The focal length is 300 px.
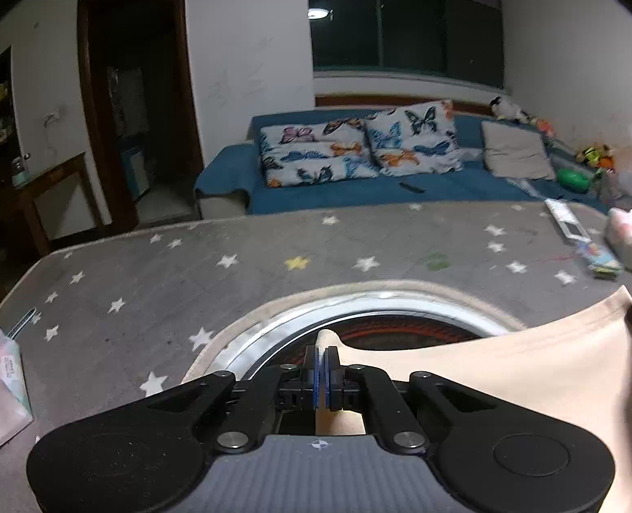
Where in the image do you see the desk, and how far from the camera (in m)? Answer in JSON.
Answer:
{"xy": [246, 275], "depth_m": 0.314}

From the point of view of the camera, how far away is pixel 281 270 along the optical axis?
0.32 m

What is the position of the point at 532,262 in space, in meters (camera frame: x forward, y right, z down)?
(0.300, 0.264, 0.002)

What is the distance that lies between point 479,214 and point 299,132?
1.46 meters

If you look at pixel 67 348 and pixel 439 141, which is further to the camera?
pixel 439 141

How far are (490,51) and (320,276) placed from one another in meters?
3.35

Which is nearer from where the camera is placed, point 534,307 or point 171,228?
point 534,307

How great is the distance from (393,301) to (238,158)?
1304 millimetres

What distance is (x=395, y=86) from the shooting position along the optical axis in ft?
7.01

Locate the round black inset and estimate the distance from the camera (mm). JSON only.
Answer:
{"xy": [405, 330], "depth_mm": 236}

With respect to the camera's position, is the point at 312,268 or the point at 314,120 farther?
the point at 314,120

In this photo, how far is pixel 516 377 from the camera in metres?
0.16

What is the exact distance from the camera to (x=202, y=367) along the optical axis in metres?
0.21

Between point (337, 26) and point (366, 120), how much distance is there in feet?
4.05

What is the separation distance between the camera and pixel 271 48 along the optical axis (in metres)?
1.57

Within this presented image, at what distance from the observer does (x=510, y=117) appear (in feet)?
5.98

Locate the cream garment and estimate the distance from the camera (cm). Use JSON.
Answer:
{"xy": [502, 384], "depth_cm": 15.9}

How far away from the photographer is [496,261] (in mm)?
306

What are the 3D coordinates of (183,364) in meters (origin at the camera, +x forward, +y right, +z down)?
(0.213, -0.107, 0.085)

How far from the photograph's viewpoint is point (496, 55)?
2.17 metres
